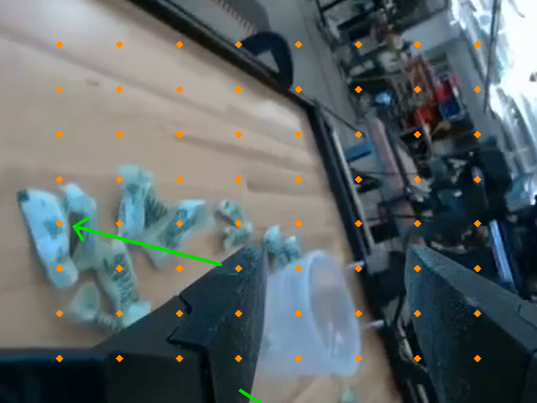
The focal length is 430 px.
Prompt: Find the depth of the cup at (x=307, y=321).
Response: Around 32.1 cm.

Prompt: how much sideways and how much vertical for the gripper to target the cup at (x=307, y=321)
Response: Just 0.7 cm to the left and 14.5 cm down.

